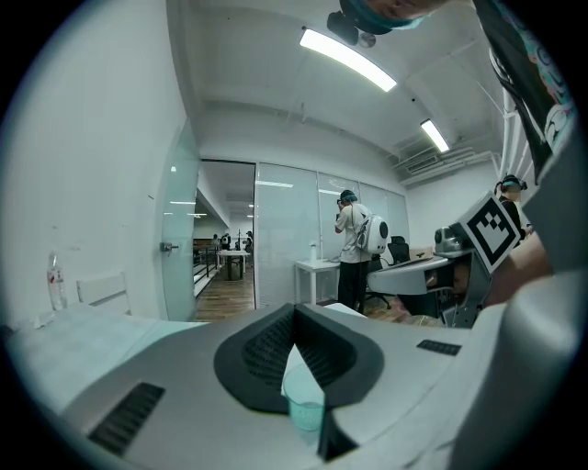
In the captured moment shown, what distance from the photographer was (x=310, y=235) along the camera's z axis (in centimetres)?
222.0

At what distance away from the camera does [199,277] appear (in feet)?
9.400

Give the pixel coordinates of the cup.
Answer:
(304, 415)

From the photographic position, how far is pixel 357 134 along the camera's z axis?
2.499m

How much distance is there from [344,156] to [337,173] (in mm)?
578

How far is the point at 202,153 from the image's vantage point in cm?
169.3

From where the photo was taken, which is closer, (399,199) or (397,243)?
(397,243)

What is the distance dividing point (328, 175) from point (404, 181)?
2836mm

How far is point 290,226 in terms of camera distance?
2.108 metres

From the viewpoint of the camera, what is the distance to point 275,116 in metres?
2.152

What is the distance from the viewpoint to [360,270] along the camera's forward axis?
144.3cm

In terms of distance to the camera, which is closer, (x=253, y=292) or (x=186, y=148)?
(x=186, y=148)

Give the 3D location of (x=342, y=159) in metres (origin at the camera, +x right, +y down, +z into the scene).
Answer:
(1.034, -1.582, 2.641)

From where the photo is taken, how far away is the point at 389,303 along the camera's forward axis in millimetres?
1776

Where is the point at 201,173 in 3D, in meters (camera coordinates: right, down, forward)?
(-1.593, -1.041, 2.041)

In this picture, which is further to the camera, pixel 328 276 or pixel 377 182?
pixel 377 182

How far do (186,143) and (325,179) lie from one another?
2.197m

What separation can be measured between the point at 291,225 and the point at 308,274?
0.797 metres
